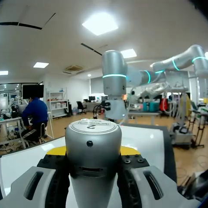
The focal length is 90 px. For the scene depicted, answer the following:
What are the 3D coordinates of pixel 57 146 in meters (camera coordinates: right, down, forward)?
(-0.247, 0.231, 0.410)

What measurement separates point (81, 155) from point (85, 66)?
15.525 feet

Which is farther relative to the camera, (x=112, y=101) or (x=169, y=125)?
(x=169, y=125)

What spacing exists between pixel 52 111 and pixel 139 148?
195.64 inches

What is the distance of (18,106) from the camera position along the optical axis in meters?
1.388

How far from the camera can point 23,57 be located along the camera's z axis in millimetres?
1952

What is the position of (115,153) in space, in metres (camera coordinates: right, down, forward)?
(0.011, 0.043, 0.071)

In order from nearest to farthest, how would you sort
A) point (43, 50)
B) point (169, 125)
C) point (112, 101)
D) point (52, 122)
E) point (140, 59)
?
point (112, 101)
point (43, 50)
point (169, 125)
point (140, 59)
point (52, 122)

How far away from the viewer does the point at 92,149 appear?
63 millimetres

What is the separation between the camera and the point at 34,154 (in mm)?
293

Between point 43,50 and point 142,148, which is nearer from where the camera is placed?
point 142,148

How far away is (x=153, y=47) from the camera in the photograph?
7.749 feet

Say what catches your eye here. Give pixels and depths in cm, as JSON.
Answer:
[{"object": "silver probe", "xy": [92, 145], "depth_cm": 6.4}]

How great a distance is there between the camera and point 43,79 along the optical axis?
14.249 feet

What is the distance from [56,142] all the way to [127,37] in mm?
2736

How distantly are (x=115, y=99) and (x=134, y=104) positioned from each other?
1.636 m

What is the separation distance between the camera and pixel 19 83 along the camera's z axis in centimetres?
373.0

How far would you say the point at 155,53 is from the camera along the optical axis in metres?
2.734
